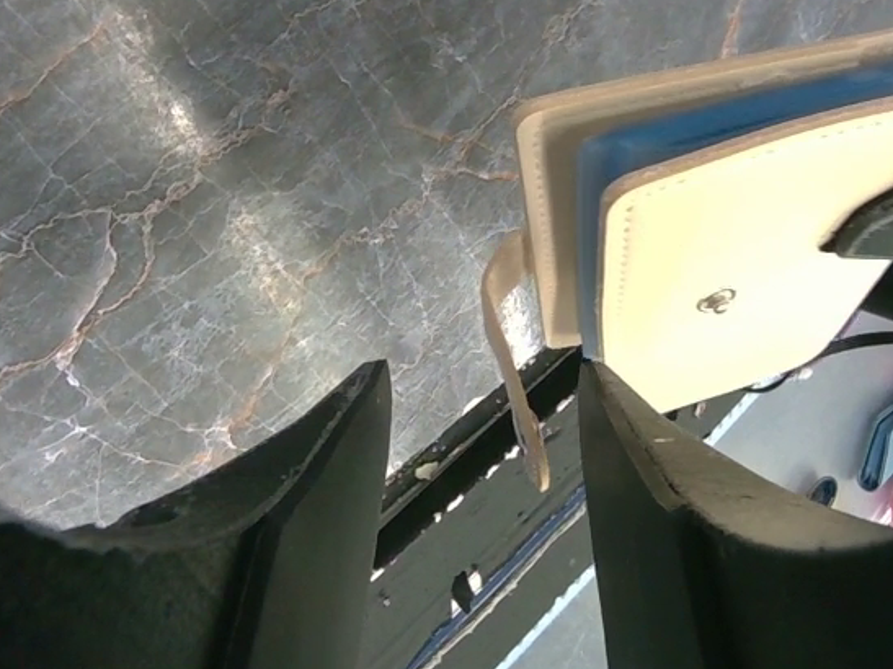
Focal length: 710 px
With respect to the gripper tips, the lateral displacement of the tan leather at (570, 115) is 1.5cm right.
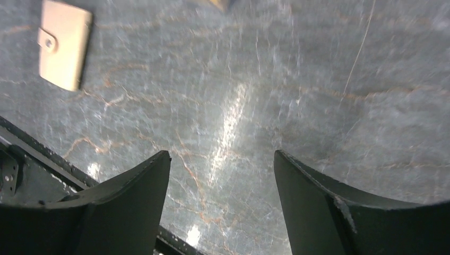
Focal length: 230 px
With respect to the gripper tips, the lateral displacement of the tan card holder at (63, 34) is 20.8cm left.
